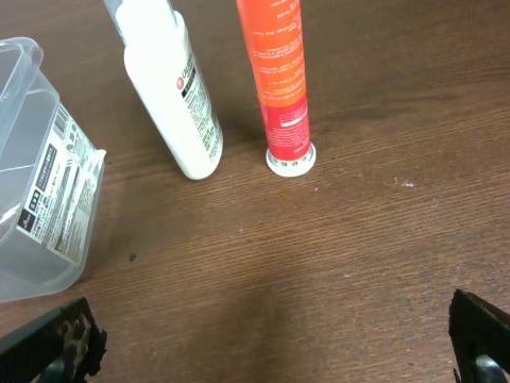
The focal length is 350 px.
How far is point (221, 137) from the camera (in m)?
0.246
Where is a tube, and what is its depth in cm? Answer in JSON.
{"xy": [271, 16], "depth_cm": 14.4}
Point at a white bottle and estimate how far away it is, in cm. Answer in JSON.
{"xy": [162, 68], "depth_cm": 17.3}
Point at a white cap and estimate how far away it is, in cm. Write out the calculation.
Position in the image: (143, 17)
Edges: (116, 25), (176, 25)
Span in pixels = 176 - 116 = 60 px
True span ≈ 2.9 cm
Distance from the camera = focal length · true span / span in pixels = 350 · 2.9 / 60 = 16.9 cm
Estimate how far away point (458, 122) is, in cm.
23.9
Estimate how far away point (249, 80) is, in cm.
30.0
